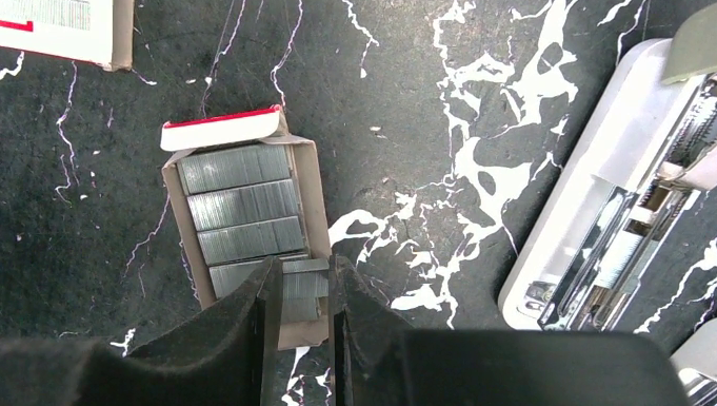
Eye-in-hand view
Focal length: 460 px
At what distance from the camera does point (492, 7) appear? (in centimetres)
Roughly 13.9 cm
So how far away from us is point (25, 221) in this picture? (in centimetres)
Roughly 14.9 cm
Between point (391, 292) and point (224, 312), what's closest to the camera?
Point (224, 312)
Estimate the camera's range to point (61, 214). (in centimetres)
Roughly 14.9 cm
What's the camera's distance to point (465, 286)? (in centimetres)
Roughly 17.3 cm
